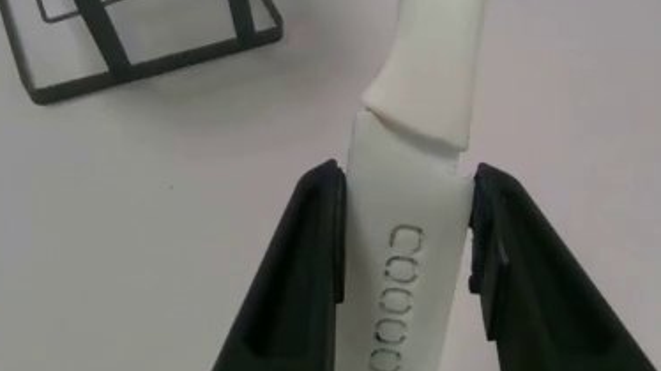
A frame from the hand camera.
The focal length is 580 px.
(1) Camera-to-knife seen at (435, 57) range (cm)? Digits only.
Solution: 10.1
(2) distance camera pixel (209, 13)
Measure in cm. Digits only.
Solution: 35.5
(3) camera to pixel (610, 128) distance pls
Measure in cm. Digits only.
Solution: 31.7
